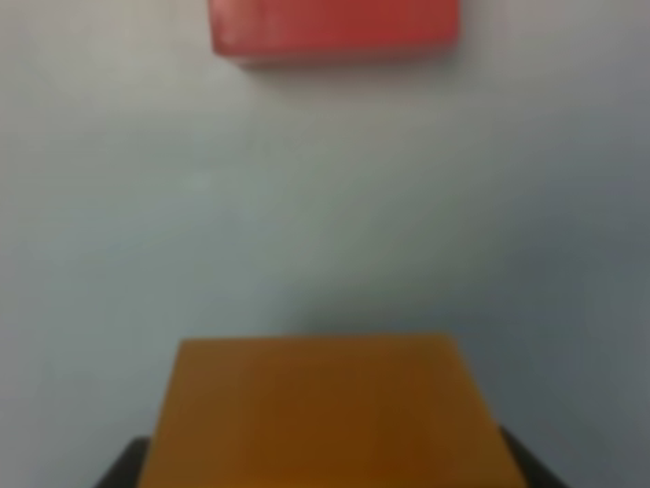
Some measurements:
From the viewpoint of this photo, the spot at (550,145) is 179 mm away.
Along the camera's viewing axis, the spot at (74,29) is 172 mm out.
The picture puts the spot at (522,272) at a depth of 183 mm.
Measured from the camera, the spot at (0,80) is 172 mm away.
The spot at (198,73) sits 174 mm from the camera.
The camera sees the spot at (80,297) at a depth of 180 mm.
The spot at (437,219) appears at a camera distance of 180 mm.
